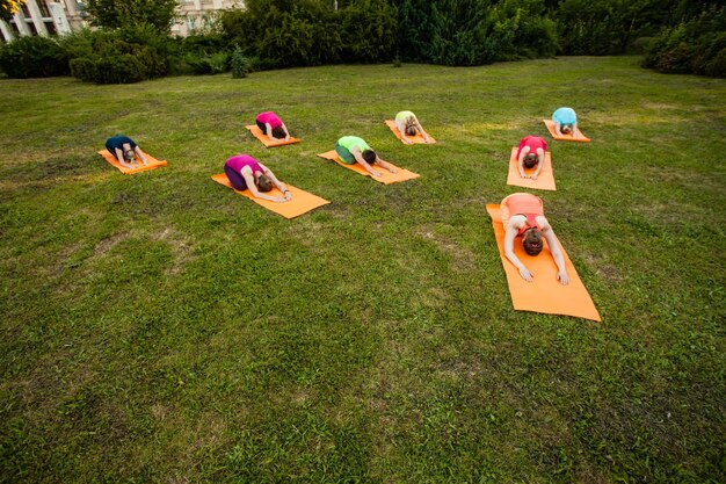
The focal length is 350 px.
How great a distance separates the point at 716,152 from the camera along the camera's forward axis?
19.6 feet

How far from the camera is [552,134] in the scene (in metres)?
7.05

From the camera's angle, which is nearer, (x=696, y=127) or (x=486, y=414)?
(x=486, y=414)

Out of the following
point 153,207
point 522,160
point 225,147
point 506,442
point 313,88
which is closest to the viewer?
point 506,442

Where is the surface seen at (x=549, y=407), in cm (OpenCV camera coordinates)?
(121, 108, 225)

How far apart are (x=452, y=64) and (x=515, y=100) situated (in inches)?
306

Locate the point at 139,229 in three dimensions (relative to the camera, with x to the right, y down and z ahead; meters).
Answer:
(-2.62, -0.15, 4.05)

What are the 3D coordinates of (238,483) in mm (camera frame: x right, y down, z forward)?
(-679, 1313, 1879)

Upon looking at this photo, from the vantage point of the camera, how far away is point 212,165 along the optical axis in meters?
5.71

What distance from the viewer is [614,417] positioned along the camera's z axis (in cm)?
220

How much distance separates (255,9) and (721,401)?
749 inches

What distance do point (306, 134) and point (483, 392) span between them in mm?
6266

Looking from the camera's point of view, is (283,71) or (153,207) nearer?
(153,207)

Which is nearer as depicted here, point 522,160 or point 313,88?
point 522,160

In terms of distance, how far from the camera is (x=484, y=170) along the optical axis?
555cm

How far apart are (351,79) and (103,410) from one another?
1346cm

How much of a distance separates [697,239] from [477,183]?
253 centimetres

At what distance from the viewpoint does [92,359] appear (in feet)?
8.33

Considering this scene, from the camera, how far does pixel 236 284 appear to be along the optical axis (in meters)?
3.23

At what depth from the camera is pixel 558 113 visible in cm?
701

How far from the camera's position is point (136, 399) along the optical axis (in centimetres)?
228

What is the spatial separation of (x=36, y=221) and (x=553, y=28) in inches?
852

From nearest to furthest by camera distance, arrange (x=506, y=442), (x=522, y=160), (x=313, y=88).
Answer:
1. (x=506, y=442)
2. (x=522, y=160)
3. (x=313, y=88)
